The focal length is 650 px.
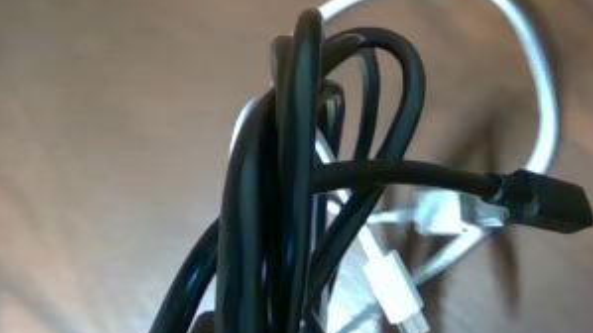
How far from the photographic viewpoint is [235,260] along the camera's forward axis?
8.3cm

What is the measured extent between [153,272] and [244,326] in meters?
0.186

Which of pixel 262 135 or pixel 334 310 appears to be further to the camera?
pixel 334 310

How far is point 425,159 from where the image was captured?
215mm

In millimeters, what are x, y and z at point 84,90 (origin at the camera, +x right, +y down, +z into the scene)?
(-98, -35, 290)

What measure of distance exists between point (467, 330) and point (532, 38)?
3.63 inches

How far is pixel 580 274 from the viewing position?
0.191 metres

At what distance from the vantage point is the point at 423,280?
209mm

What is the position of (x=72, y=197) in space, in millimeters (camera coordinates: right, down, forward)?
(-101, 14, 282)

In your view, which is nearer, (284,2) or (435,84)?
(435,84)

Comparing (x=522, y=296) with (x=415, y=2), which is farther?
(x=415, y=2)

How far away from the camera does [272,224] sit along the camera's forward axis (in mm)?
88

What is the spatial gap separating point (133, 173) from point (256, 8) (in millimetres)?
86

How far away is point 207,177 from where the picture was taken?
9.92 inches

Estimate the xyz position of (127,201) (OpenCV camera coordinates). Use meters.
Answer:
(-0.071, 0.015, 0.268)

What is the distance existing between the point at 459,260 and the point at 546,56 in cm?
6.8

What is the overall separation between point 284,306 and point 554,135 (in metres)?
0.142

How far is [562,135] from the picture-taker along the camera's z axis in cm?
19.8

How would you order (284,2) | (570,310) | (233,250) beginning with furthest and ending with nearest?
(284,2)
(570,310)
(233,250)

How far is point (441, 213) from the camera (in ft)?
0.687

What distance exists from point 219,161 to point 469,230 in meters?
0.098

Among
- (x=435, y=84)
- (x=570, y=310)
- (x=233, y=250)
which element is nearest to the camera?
(x=233, y=250)

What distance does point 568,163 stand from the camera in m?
0.197
